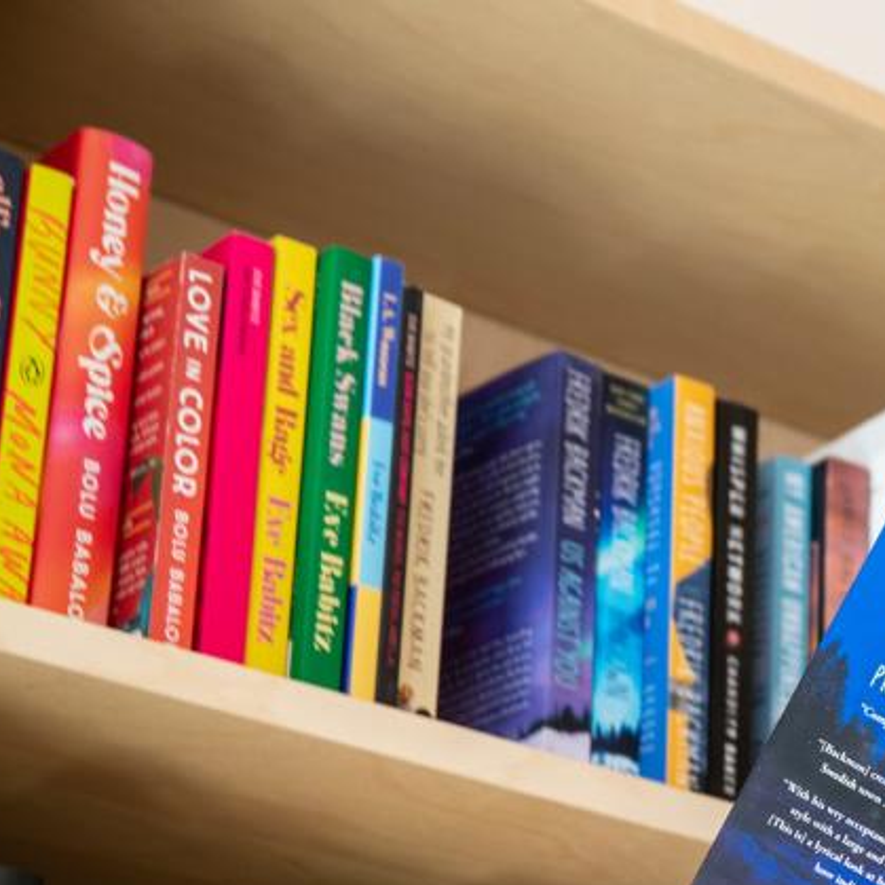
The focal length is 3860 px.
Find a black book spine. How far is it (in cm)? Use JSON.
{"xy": [398, 507], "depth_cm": 182.9}
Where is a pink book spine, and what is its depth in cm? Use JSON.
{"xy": [235, 446], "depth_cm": 176.5}
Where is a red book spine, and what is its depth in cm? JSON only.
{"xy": [91, 372], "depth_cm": 173.7}
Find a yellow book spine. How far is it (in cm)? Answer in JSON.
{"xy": [281, 455], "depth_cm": 178.2}
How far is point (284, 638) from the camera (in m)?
1.762
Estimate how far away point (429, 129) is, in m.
2.005
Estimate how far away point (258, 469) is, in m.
1.772
